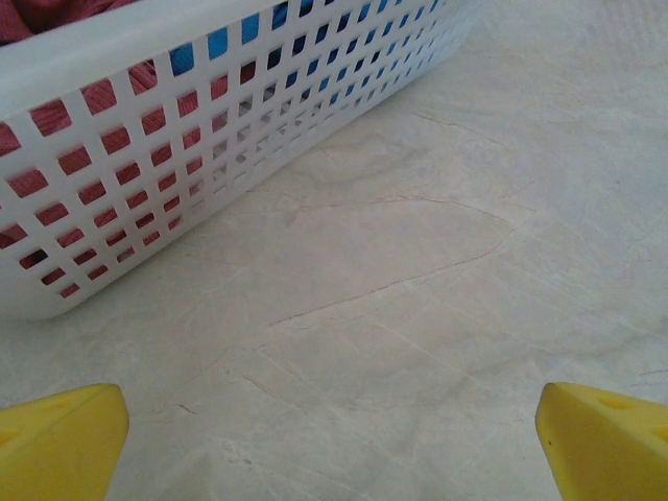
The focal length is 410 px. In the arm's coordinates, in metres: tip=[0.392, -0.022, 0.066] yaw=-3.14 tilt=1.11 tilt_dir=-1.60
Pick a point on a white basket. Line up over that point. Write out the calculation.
White basket: pixel (272, 115)
Going straight down, the gripper lands at: (322, 452)
Gap right in the image ≈ -0.020 m
Gap up in the image ≈ 0.097 m
Image right, in the arm's axes = (cos(yaw), sin(yaw)) = (cos(-3.14), sin(-3.14)) = (-1.000, -0.002)
Image up, in the arm's axes = (-sin(yaw), cos(yaw)) = (0.002, -1.000)
Move = gap right * image right + gap up * image up = -0.020 * (-1.000, -0.002) + 0.097 * (0.002, -1.000) = (0.020, -0.097) m
Target = tip + move = (0.392, -0.022) + (0.020, -0.097) = (0.412, -0.119) m
Distance to move = sqrt(0.020^2 + (-0.097)^2) = 0.099 m
Lined up already (within 0.02 m)? 0.099 >= 0.02, so no
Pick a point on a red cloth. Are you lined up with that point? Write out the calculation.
Red cloth: pixel (24, 18)
Going straight down, the gripper lands at: (322, 452)
Gap right in the image ≈ -0.123 m
Gap up in the image ≈ 0.147 m
Image right, in the arm's axes = (cos(yaw), sin(yaw)) = (cos(-3.14), sin(-3.14)) = (-1.000, -0.002)
Image up, in the arm's axes = (-sin(yaw), cos(yaw)) = (0.002, -1.000)
Move = gap right * image right + gap up * image up = -0.123 * (-1.000, -0.002) + 0.147 * (0.002, -1.000) = (0.123, -0.147) m
Target = tip + move = (0.392, -0.022) + (0.123, -0.147) = (0.515, -0.169) m
Distance to move = sqrt(0.123^2 + (-0.147)^2) = 0.192 m
Lined up (within 0.02 m)? 0.192 >= 0.02, so no
